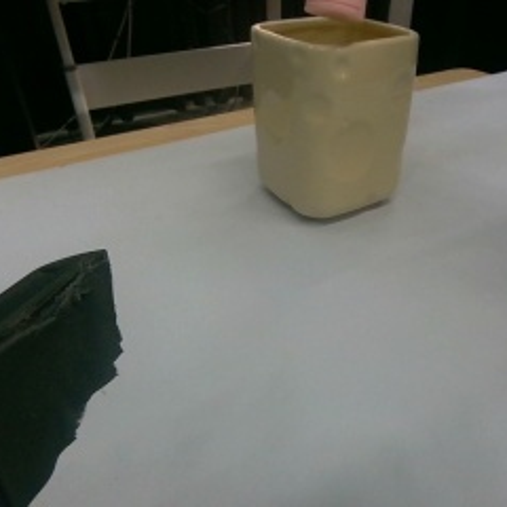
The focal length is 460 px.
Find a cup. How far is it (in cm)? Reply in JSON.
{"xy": [332, 66], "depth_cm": 24.3}
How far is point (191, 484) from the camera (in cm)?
16.6
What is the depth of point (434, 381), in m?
0.20
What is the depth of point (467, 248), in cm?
28.5
